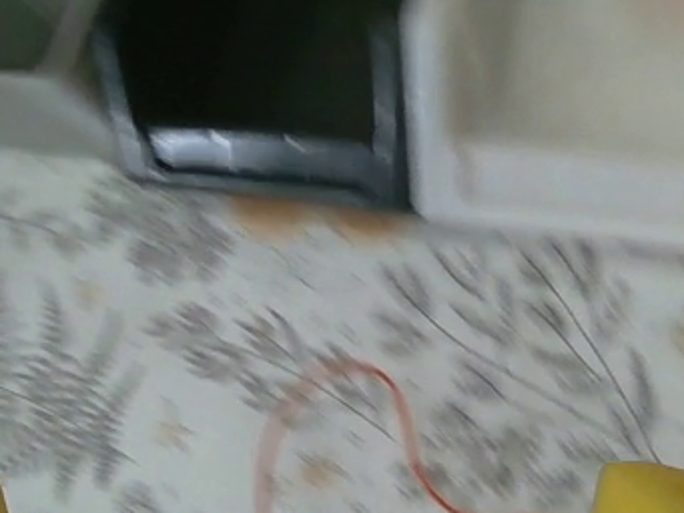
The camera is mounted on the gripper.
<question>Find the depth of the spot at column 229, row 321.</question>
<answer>roughly 0.307 m</answer>
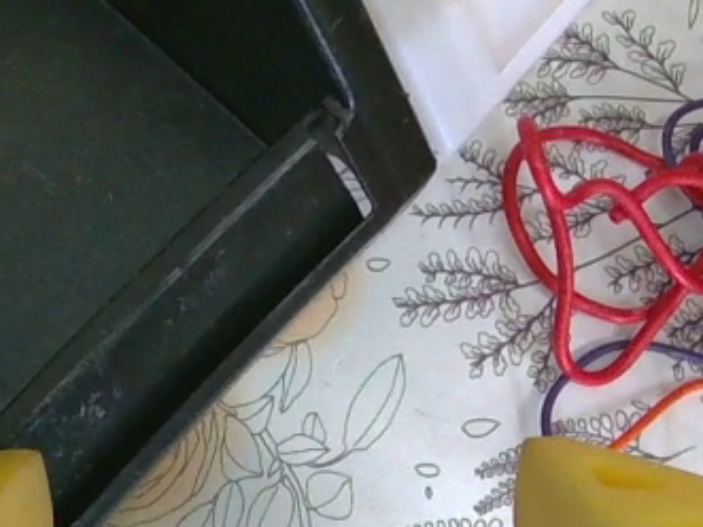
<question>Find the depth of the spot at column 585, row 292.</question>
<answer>roughly 0.175 m</answer>
